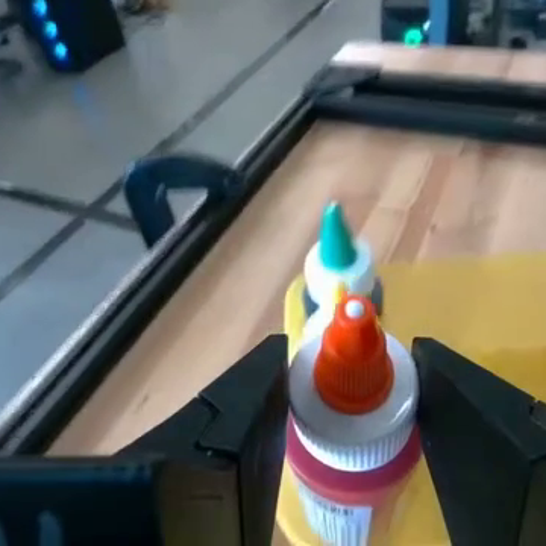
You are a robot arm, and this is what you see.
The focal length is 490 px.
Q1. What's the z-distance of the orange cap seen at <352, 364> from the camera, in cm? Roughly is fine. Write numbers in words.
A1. nine centimetres

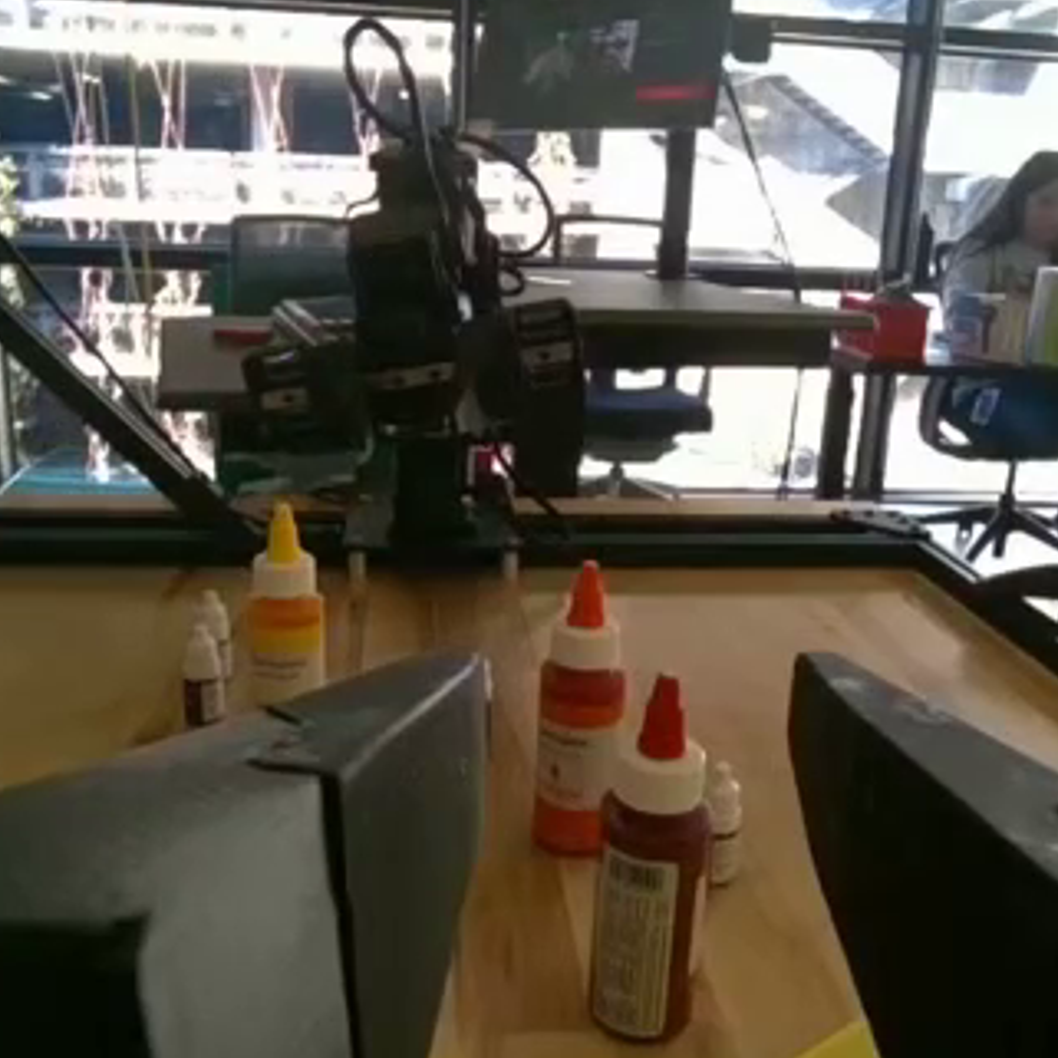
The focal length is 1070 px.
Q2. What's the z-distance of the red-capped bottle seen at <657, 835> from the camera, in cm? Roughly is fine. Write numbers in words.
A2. thirty-two centimetres

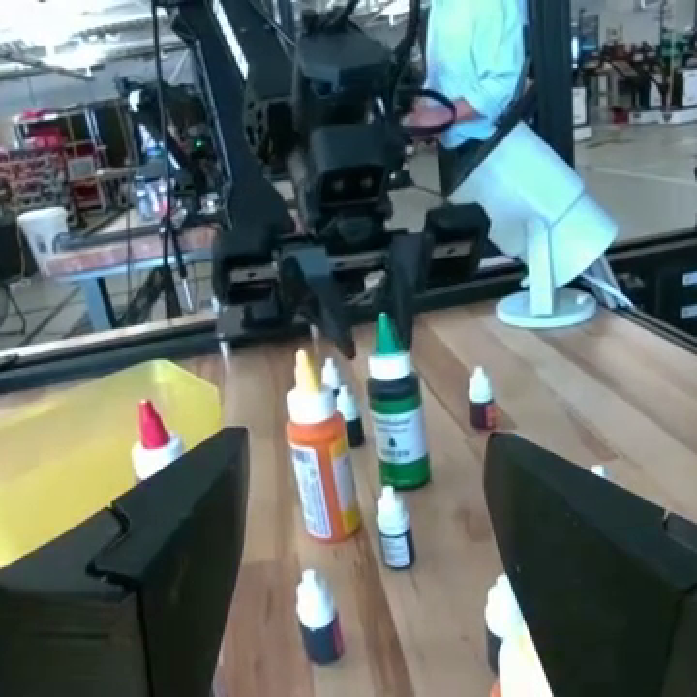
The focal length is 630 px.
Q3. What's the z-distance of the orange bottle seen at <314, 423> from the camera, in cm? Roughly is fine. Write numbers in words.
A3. thirty-six centimetres

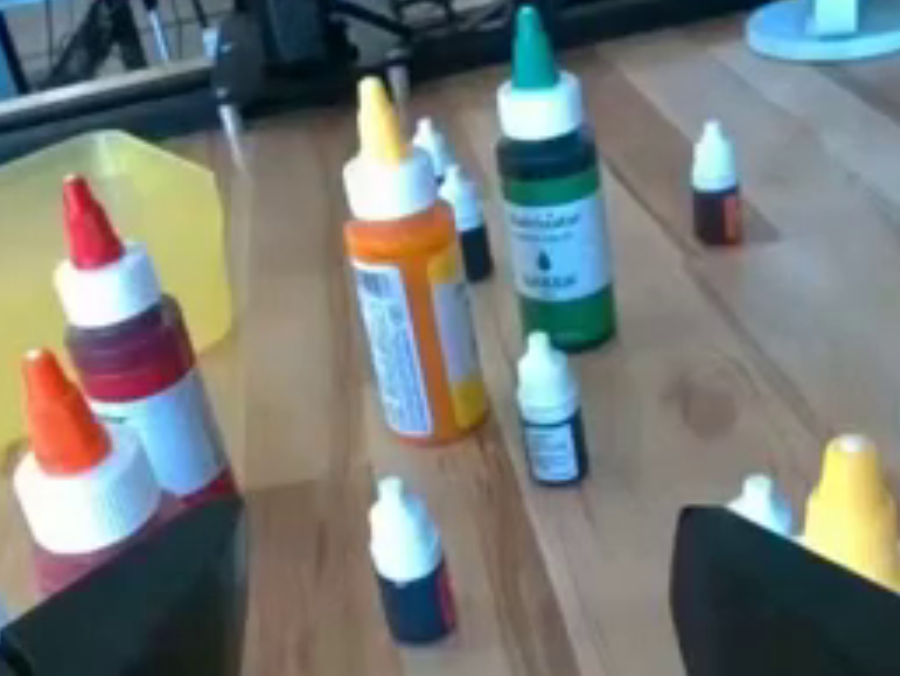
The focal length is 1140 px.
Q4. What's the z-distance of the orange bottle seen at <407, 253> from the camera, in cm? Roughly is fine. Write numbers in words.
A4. thirty-five centimetres

